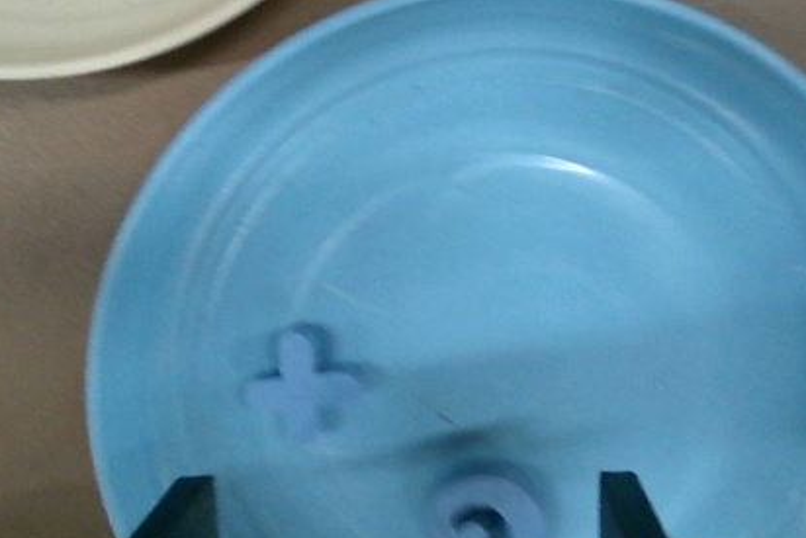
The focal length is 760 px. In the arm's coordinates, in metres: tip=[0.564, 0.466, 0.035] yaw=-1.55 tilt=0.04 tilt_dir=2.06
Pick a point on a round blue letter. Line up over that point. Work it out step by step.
Round blue letter: pixel (486, 515)
Spot straight below the gripper: (419, 427)
Offset right in the image: about 0.016 m
Offset up in the image: about -0.024 m
Image right, in the arm's axes = (cos(yaw), sin(yaw)) = (cos(-1.55), sin(-1.55)) = (0.021, -1.000)
Image up, in the arm's axes = (-sin(yaw), cos(yaw)) = (1.000, 0.021)
Move = offset right * image right + offset up * image up = 0.016 * (0.021, -1.000) + (-0.024) * (1.000, 0.021) = (-0.024, -0.017) m
Goal = tip + move = (0.564, 0.466) + (-0.024, -0.017) = (0.540, 0.449) m
Length of the move = sqrt((-0.024)^2 + (-0.017)^2) = 0.029 m
Already lined up (within 0.02 m)? 0.029 >= 0.02, so no
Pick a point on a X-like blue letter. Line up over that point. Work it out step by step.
X-like blue letter: pixel (306, 386)
Spot straight below the gripper: (419, 427)
Offset right in the image: about -0.030 m
Offset up in the image: about 0.012 m
Image right, in the arm's axes = (cos(yaw), sin(yaw)) = (cos(-1.55), sin(-1.55)) = (0.021, -1.000)
Image up, in the arm's axes = (-sin(yaw), cos(yaw)) = (1.000, 0.021)
Move = offset right * image right + offset up * image up = -0.030 * (0.021, -1.000) + 0.012 * (1.000, 0.021) = (0.011, 0.030) m
Goal = tip + move = (0.564, 0.466) + (0.011, 0.030) = (0.575, 0.496) m
Length of the move = sqrt(0.011^2 + 0.030^2) = 0.032 m
Already lined up (within 0.02 m)? 0.032 >= 0.02, so no
